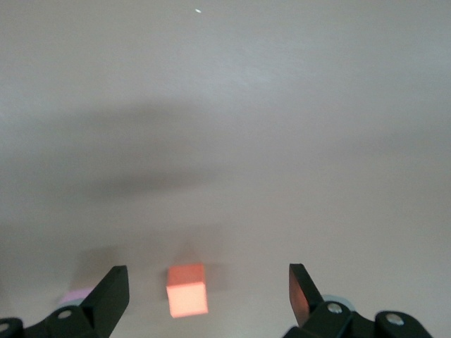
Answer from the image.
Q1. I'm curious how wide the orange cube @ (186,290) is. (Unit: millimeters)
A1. 65

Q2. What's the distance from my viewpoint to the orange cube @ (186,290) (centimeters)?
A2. 45.3

